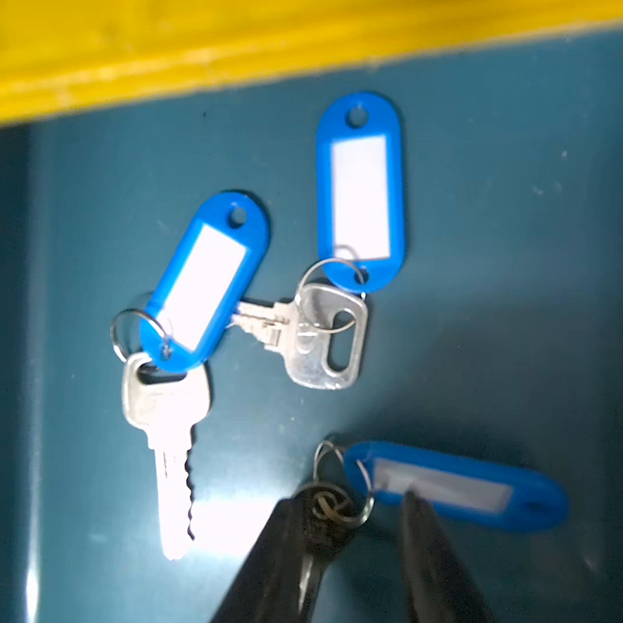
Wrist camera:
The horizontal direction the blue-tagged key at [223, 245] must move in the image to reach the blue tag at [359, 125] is right.
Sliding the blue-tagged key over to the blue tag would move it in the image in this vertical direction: up.
